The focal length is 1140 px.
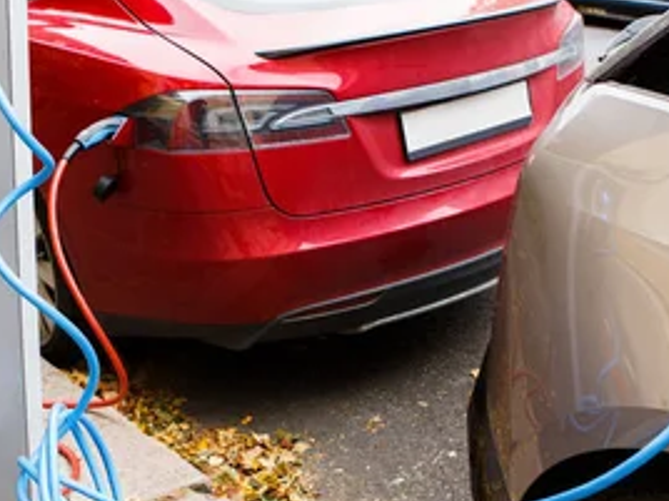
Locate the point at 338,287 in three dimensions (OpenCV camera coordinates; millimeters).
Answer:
(11, 107, 3247)

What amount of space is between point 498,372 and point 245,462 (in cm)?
121

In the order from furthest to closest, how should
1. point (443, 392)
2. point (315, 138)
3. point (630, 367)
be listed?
point (443, 392) → point (315, 138) → point (630, 367)

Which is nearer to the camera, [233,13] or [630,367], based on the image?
[630,367]

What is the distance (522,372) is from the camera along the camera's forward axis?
220 centimetres

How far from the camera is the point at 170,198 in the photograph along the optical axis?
310cm

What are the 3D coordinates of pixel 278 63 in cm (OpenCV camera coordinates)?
(-15, -51, 312)

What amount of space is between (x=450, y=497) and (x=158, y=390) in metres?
1.10

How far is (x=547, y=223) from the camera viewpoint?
7.03ft

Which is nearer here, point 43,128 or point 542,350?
point 542,350

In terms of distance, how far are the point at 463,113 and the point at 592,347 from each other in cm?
156

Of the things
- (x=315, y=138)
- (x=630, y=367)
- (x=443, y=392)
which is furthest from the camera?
(x=443, y=392)

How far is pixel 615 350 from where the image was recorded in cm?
195

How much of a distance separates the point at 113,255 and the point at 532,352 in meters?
1.53

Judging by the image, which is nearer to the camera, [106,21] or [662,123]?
[662,123]

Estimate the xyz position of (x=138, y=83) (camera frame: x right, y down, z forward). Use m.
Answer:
(-0.54, -0.46, 3.12)

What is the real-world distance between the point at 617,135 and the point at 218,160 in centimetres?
126

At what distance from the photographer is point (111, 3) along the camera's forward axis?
3.43 metres

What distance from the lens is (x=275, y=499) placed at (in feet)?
10.4

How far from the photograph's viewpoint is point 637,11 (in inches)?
456

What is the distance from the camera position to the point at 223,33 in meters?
3.21

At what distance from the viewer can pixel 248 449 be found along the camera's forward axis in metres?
3.41

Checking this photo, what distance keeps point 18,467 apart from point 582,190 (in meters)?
1.28
